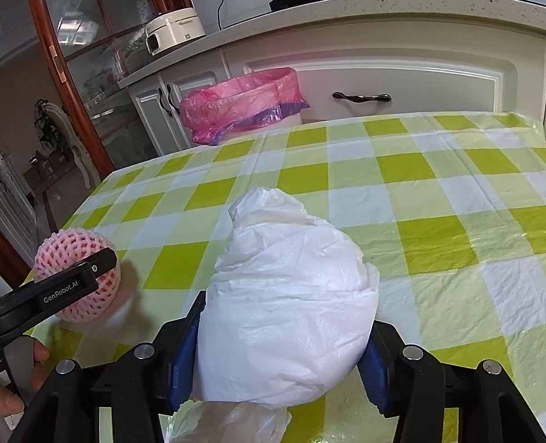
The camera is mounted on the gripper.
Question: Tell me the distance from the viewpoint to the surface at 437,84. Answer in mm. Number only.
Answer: 389

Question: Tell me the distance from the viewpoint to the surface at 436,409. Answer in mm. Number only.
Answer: 47

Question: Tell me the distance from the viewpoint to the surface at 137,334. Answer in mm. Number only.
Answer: 198

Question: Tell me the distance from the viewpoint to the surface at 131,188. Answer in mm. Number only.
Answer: 439

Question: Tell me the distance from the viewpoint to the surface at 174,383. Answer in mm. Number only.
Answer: 64

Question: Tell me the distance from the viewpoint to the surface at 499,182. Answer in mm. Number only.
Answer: 215

